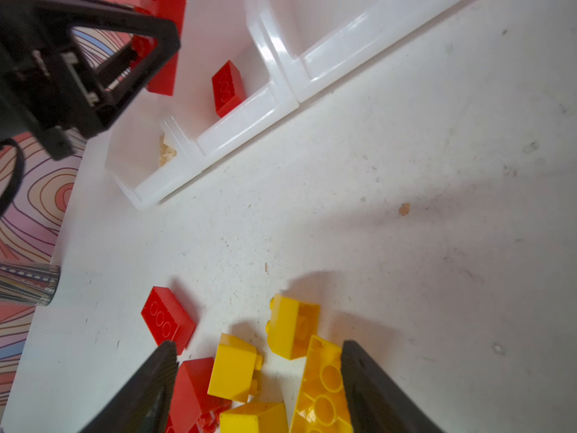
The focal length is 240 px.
Question: Q: how far are the fingertips from the red lego @ (x=171, y=325)? Roughly is fine.
Answer: Roughly 16 cm.

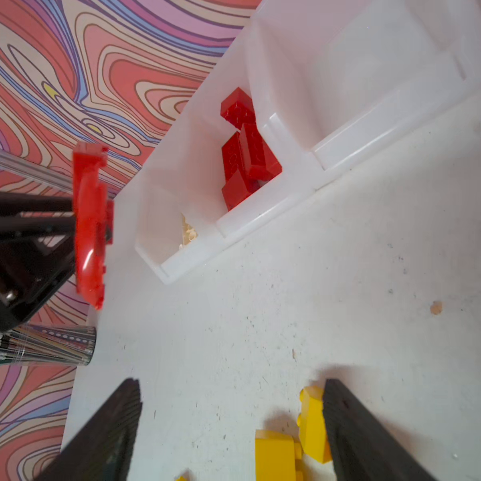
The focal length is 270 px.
Question: Q: how far are the fingertips from the yellow lego @ (x=311, y=423)? Roughly is fine.
Answer: Roughly 11 cm.

